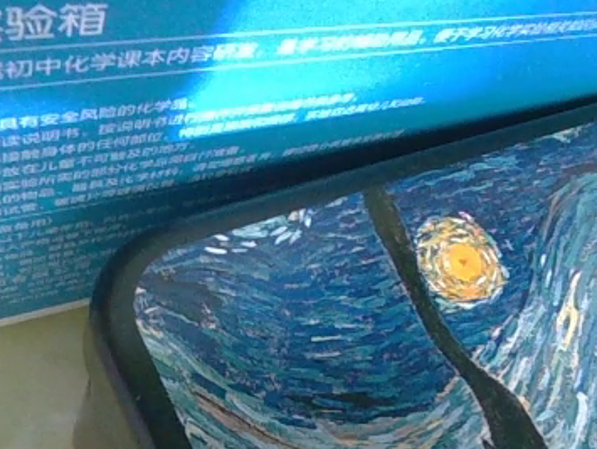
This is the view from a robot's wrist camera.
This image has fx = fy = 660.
* **the point at (263, 111) camera distance:** 0.109 m.
* **line length the point at (263, 111) to the point at (261, 316):** 0.034 m.
* **the point at (525, 59) observed depth:** 0.126 m.
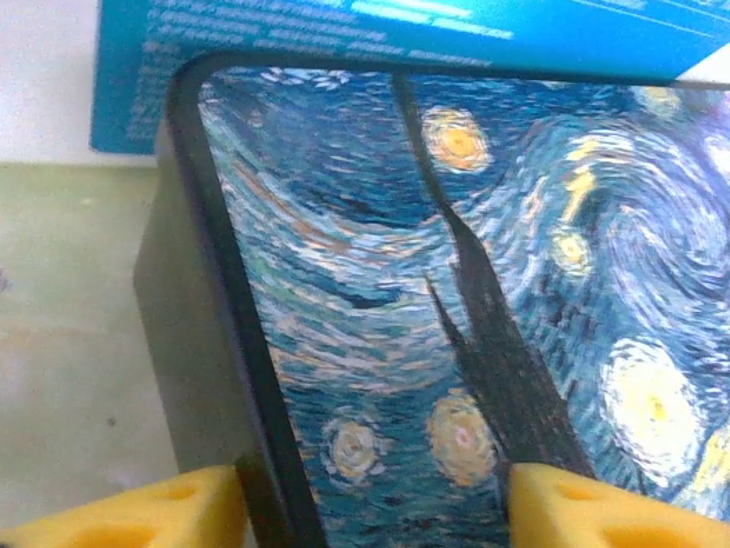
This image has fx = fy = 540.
* **the point at (106, 192) camera distance:** 0.165 m.
* **line length the point at (32, 389) to the point at (169, 3):** 0.100 m.
* **the point at (169, 3) observed depth:** 0.110 m.
